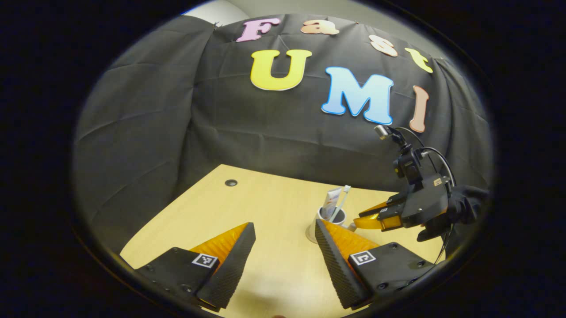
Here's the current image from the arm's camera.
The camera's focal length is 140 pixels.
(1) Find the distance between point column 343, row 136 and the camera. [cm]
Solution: Roughly 73.8 cm.
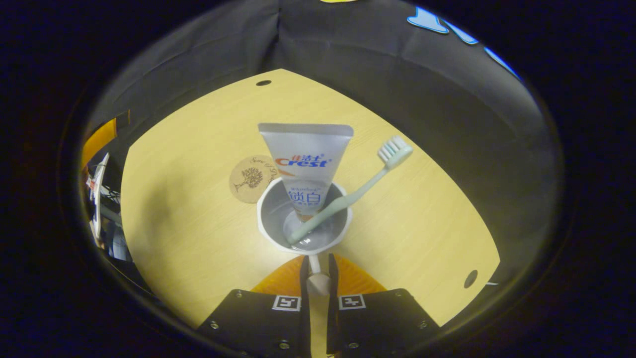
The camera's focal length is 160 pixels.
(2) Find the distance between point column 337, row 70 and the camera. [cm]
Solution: Roughly 37.3 cm.
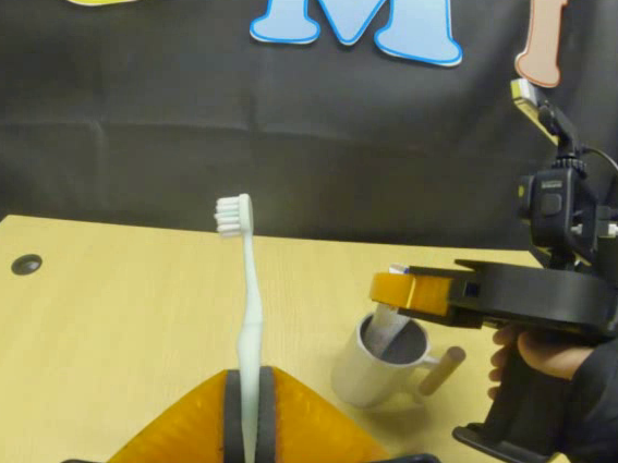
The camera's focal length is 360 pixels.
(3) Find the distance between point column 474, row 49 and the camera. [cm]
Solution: Roughly 58.4 cm.
